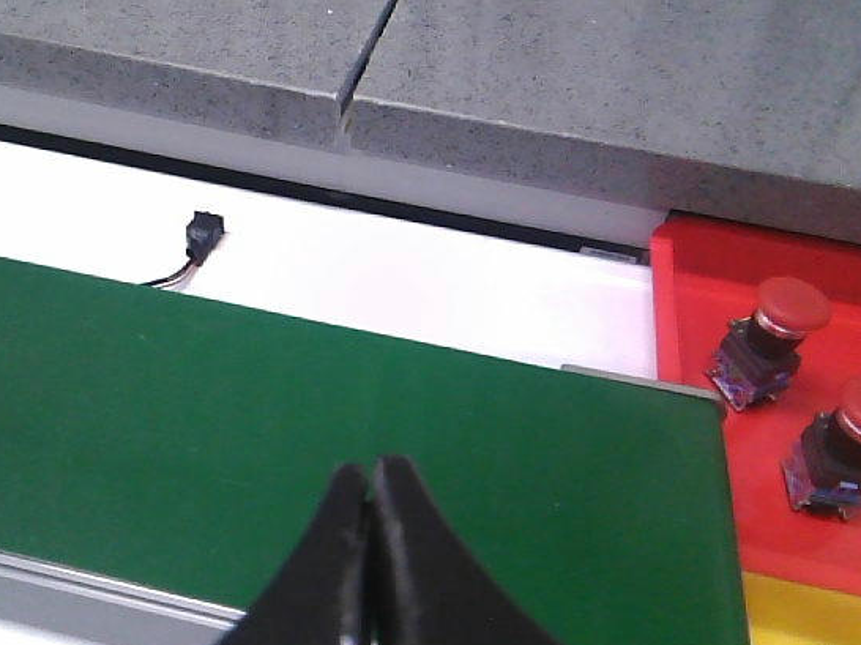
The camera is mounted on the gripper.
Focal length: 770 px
- In the direction the gripper is pointing, how far off is the yellow tray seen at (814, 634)?
Options: 38.3 cm | 19.0 cm
- 19.0 cm
- Move the jaws to point at the yellow tray: how far each way?
Options: right 20.3 cm, down 19.7 cm | left 20.3 cm, up 19.7 cm | left 20.3 cm, down 19.7 cm | right 20.3 cm, up 19.7 cm
- right 20.3 cm, down 19.7 cm
